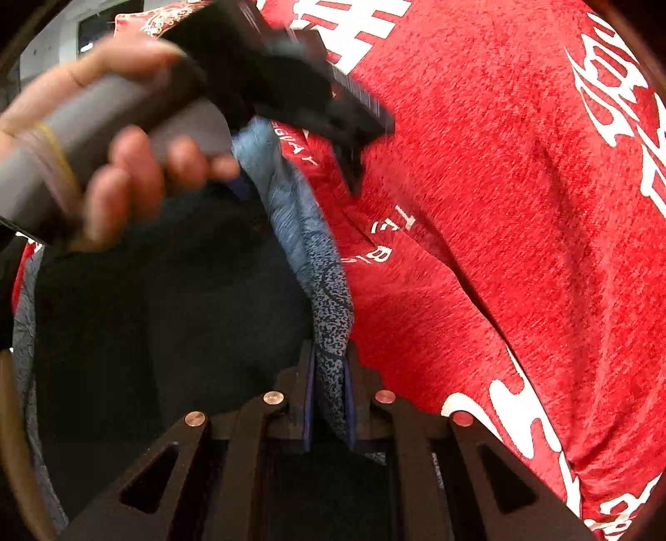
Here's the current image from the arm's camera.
Q: Which of the point at 492,147 or the point at 403,445 is the shorter distance from the camera?
A: The point at 403,445.
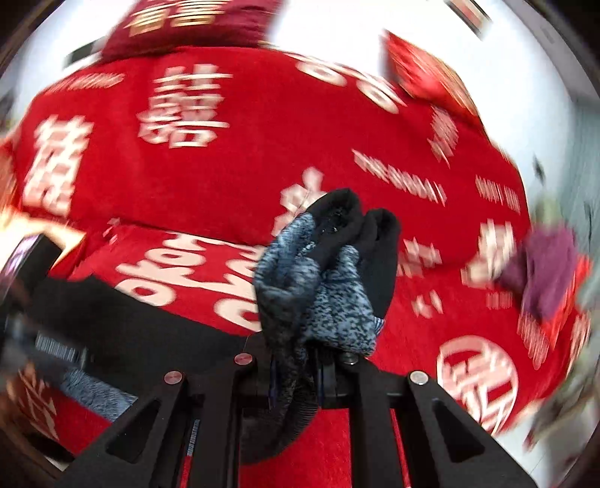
Q: Which of the point at 444,186 or the point at 416,401 is the shorter distance from the camera?
A: The point at 416,401.
